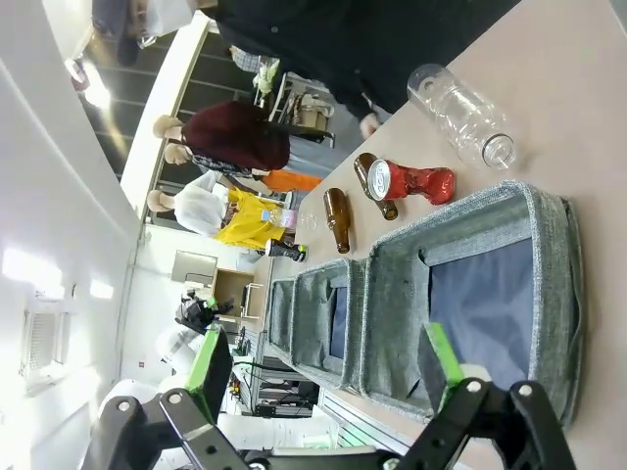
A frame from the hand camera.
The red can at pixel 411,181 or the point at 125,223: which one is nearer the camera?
the red can at pixel 411,181
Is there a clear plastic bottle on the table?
Yes, a clear plastic bottle is lying on the table.
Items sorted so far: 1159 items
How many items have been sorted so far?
1159 items
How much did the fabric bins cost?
I can't tell what the bins cost from the photo.
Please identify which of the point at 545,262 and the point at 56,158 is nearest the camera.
the point at 545,262
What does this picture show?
A sideways view of a table with grey fabric bins, bottles and cans on it, with a gripper at the edge and clothed mannequins in the background.
